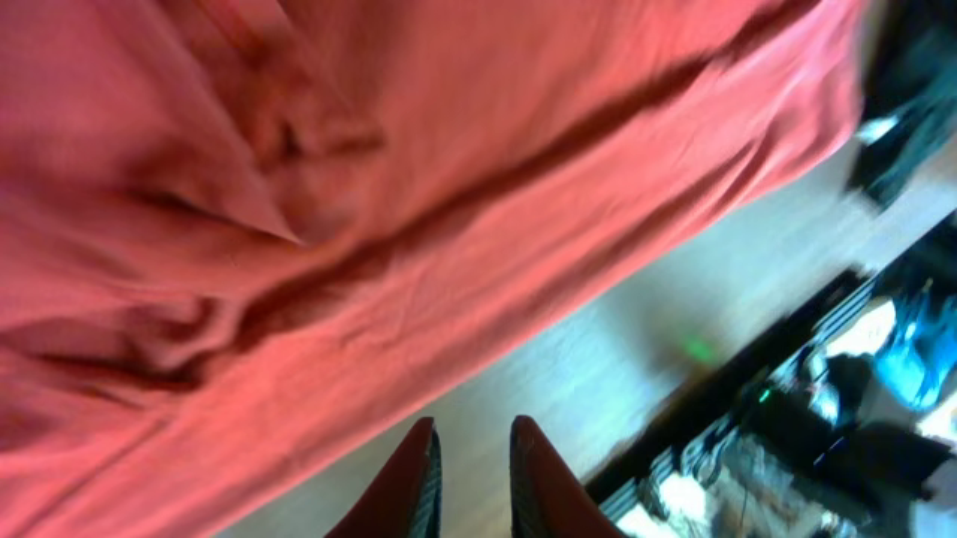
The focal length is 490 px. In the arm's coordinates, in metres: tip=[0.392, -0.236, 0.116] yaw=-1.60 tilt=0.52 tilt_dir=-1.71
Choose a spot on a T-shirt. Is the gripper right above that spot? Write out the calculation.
T-shirt: at (299, 224)
Spot straight below the gripper: (320, 219)
Offset right in the picture ≈ -0.008 m
Offset up in the picture ≈ 0.000 m
Picture right, in the arm's axes = (cos(yaw), sin(yaw)) = (cos(-1.60), sin(-1.60)) = (-0.029, -1.000)
Picture up, in the arm's axes = (-sin(yaw), cos(yaw)) = (1.000, -0.029)
Move = offset right × picture right + offset up × picture up = -0.008 × (-0.029, -1.000) + 0.000 × (1.000, -0.029) = (0.000, 0.008) m
Target = tip + move = (0.392, -0.236) + (0.000, 0.008) = (0.392, -0.228) m
Length of the move = √(0.000² + 0.008²) = 0.008 m
Lined up (within 0.02 m)? 0.008 < 0.02, so yes
